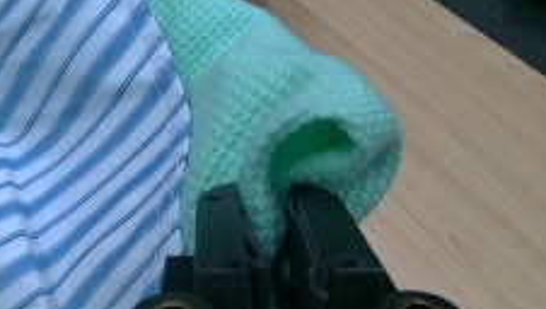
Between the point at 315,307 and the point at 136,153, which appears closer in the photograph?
the point at 315,307

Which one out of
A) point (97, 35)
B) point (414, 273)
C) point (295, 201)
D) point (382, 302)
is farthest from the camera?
point (414, 273)

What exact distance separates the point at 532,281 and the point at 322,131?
0.907 feet

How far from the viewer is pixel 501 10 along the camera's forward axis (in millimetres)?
1699

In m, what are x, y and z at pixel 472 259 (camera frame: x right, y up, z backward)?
(0.118, -0.063, -0.323)

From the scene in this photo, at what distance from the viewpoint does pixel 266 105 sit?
0.357 feet

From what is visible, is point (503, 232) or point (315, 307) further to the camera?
point (503, 232)

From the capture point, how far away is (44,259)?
11.9cm

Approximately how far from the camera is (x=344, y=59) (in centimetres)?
41.3

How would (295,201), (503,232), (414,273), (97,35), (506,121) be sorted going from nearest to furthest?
(295,201) → (97,35) → (414,273) → (503,232) → (506,121)

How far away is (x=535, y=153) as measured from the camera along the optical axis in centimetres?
38.7

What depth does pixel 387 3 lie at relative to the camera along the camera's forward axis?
465 millimetres

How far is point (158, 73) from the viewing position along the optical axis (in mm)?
134

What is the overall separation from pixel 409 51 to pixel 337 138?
354 mm

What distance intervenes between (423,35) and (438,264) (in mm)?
209

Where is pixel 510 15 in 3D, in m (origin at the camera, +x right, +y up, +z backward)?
(0.712, 0.415, -1.688)

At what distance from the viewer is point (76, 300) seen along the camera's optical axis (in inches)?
4.43

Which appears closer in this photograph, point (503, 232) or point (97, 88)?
point (97, 88)

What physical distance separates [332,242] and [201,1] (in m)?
0.095

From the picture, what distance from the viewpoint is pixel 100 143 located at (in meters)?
0.133

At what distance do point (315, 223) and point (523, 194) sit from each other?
0.316 m

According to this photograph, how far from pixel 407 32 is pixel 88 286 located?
1.265 ft

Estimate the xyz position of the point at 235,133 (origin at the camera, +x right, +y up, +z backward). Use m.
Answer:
(-0.008, 0.004, -0.111)
